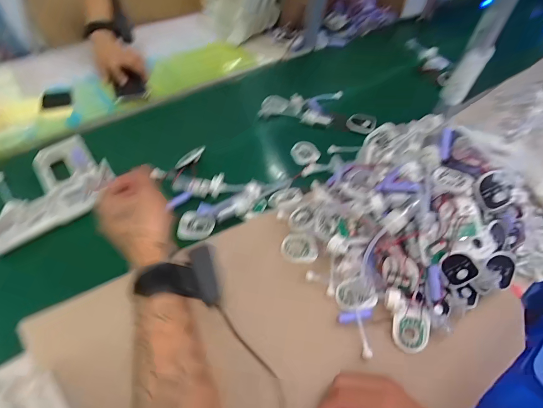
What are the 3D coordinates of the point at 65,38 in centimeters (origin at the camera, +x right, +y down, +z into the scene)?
(-60.2, -48.3, 97.2)

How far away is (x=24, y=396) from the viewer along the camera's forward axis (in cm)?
37.1

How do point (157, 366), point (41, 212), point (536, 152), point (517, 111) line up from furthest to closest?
point (517, 111), point (536, 152), point (41, 212), point (157, 366)

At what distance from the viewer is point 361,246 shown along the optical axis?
50.2 centimetres

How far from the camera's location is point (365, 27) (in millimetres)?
1131

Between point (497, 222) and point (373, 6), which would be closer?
point (497, 222)

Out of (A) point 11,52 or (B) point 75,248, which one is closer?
(B) point 75,248

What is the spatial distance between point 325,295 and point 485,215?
0.859ft

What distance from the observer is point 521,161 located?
0.68 metres

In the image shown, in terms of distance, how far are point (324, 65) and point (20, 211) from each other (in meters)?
1.08

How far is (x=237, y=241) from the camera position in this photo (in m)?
0.55

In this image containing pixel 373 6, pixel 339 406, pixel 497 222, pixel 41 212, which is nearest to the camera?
pixel 339 406

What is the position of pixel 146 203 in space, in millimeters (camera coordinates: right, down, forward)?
(-148, -1, 391)

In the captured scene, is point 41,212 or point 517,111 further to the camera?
point 517,111

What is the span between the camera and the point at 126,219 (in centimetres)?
37.3

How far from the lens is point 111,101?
0.75 metres

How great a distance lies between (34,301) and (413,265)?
59.1cm

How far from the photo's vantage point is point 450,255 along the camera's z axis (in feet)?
1.51

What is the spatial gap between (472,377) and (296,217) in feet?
1.11

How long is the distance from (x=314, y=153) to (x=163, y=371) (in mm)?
503

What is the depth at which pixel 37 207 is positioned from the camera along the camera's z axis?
21.41 inches

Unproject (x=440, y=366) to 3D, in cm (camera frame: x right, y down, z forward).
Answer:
(23.0, 22.1, 45.4)

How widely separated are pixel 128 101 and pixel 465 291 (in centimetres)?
77.7
